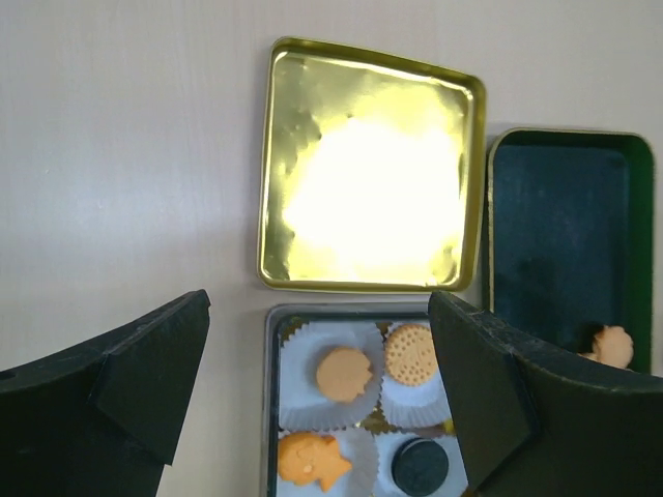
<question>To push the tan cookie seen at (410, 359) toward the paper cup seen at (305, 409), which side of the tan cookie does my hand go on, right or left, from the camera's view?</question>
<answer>right</answer>
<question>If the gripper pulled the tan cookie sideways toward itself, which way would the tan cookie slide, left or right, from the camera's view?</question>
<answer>left</answer>
